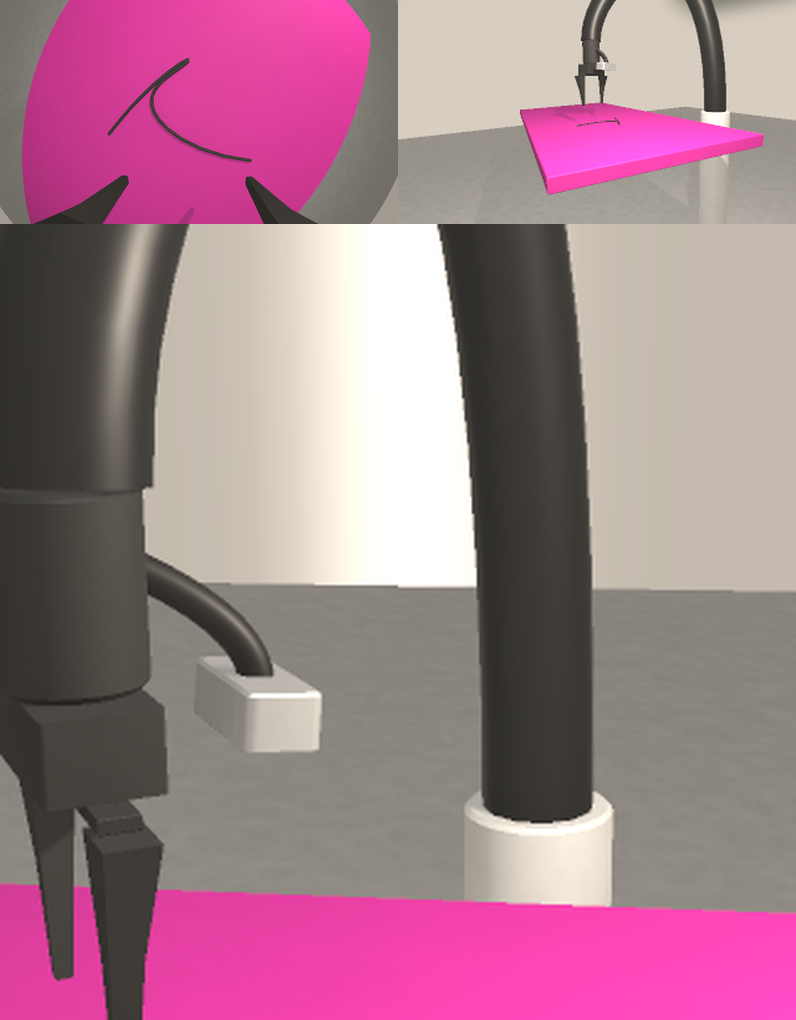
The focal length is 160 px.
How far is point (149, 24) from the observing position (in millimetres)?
161

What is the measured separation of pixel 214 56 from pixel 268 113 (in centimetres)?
9.0

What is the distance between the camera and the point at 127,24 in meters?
0.160

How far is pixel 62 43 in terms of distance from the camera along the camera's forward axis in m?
0.157

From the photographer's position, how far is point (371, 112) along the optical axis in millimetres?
1004

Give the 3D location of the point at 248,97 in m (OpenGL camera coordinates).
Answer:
(0.056, 0.016, -0.174)

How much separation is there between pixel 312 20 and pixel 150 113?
0.258 m

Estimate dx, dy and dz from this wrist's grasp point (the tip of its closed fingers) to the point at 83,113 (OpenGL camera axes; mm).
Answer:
(-139, 53, -54)

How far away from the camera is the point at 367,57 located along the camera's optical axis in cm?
17.2

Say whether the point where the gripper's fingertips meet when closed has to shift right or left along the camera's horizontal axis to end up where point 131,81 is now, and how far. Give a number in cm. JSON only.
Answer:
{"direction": "left", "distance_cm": 6.7}

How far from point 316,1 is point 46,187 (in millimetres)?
576

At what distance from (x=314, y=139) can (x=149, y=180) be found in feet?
0.762

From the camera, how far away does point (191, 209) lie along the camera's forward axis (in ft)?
0.616

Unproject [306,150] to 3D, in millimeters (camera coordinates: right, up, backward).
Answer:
(150, -53, -184)

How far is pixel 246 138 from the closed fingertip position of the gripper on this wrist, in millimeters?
95

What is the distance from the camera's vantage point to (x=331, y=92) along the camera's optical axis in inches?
6.96

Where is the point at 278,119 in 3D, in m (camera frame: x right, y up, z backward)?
(0.097, -0.009, -0.178)

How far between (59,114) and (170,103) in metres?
0.170

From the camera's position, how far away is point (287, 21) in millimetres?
165

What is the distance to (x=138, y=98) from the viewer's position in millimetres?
166

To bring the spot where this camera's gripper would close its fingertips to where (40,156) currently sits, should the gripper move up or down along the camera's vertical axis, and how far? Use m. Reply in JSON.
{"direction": "down", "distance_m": 0.025}

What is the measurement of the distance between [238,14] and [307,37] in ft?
0.334
